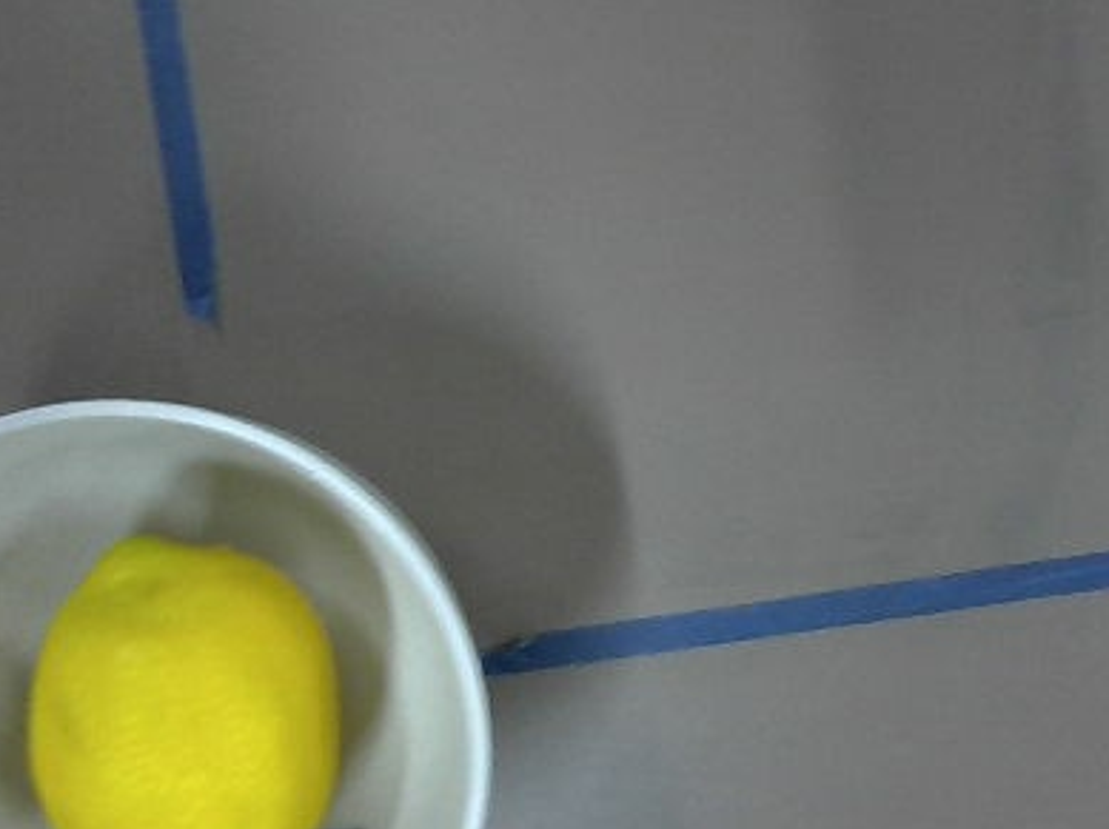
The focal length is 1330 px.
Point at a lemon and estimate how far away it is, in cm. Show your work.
Position in the image: (183, 705)
Opposite edges: (31, 709), (335, 756)
Span in pixels = sqrt((335 - 31)**2 + (756 - 709)**2) = 308 px
Physical span ~ 6.6 cm
Depth = focal length * physical span / span in pixels = 1330 * 6.6 / 308 = 28.5 cm
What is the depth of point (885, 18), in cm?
33.0
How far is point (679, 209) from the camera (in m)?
0.335
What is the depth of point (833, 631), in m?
0.349
